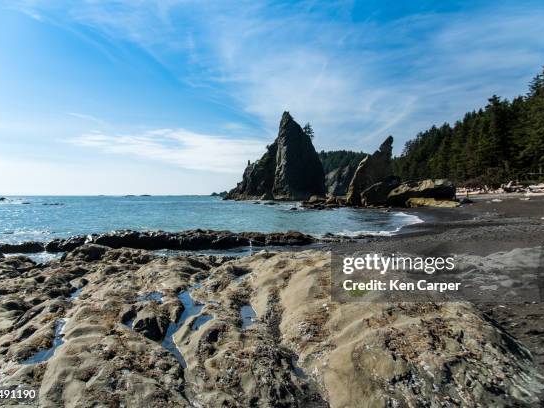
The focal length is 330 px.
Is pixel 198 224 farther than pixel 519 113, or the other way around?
pixel 519 113

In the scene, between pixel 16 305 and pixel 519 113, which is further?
pixel 519 113

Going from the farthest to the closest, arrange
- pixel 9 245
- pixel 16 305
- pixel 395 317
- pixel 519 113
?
pixel 519 113 → pixel 9 245 → pixel 16 305 → pixel 395 317

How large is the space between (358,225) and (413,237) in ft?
36.0

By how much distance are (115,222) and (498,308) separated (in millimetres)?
47693

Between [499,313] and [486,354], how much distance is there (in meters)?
3.12

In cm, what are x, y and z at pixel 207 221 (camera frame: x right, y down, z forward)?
(-899, 246, 4608)

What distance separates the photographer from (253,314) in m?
8.04

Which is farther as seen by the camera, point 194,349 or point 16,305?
point 16,305

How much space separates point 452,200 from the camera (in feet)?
161

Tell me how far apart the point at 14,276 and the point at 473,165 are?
285 ft

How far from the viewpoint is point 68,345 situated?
6.02m

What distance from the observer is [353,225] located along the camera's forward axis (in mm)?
33866

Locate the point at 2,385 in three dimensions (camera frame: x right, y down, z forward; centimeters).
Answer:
(-431, 290, 532)

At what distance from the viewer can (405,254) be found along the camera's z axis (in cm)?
1468

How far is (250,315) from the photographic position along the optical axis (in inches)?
314

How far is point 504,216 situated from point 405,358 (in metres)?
30.1

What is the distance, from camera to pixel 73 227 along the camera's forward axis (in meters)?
41.2

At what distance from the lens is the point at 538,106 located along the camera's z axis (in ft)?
185

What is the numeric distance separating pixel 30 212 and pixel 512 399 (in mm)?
91894

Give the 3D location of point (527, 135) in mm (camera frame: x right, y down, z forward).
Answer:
(47702, -12764, 60886)

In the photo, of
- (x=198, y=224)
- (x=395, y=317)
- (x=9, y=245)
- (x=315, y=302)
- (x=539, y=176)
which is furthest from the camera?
(x=539, y=176)

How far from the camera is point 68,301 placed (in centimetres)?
935
